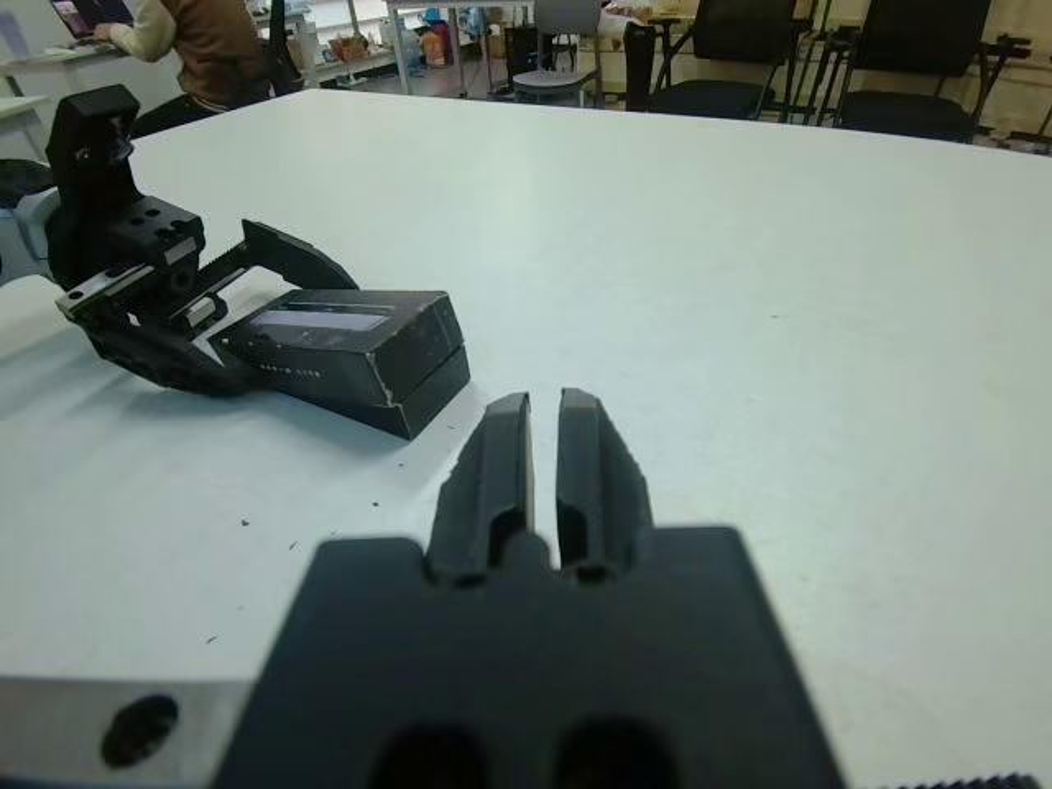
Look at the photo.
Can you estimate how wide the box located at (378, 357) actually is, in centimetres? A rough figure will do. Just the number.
6
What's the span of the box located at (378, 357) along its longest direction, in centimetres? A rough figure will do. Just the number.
11
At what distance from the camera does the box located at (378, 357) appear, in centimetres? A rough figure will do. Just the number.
18
